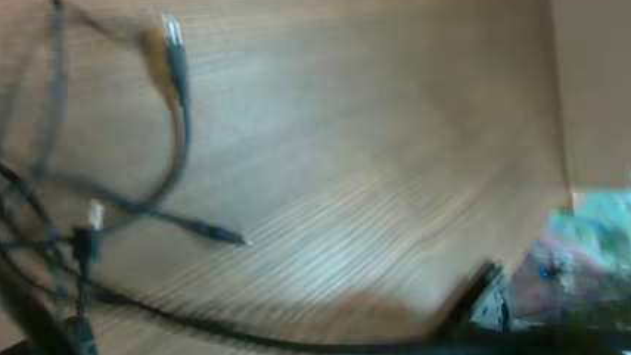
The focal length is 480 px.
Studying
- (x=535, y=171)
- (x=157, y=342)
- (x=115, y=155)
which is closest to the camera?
(x=115, y=155)

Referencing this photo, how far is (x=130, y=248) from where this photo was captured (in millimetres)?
272

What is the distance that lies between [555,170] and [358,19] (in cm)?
58.2

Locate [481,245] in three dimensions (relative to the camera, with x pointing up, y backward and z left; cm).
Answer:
(-8.8, -61.5, -21.6)

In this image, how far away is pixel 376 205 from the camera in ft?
1.459

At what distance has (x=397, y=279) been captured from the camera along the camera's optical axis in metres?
0.473

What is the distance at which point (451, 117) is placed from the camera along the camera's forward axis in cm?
54.9

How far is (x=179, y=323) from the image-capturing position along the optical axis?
0.296 m

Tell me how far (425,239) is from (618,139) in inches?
21.09

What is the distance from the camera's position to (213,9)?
0.309 metres

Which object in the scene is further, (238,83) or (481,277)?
(481,277)

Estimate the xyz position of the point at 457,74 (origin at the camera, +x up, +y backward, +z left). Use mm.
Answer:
(121, -556, -167)

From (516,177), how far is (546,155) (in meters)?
0.134

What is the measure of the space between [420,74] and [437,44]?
0.049 meters

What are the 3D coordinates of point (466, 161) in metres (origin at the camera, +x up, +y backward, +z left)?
(0.020, -0.577, -0.184)

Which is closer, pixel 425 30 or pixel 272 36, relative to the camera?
pixel 272 36

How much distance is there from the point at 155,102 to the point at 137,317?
4.90 inches

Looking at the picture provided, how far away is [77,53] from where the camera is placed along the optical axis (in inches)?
9.82

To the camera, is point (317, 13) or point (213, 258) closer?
point (213, 258)

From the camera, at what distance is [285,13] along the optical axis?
1.164ft

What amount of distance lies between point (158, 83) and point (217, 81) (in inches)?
1.66

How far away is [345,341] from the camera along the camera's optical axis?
417 millimetres

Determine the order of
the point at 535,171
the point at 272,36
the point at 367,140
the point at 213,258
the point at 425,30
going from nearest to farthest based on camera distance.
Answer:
the point at 213,258 → the point at 272,36 → the point at 367,140 → the point at 425,30 → the point at 535,171
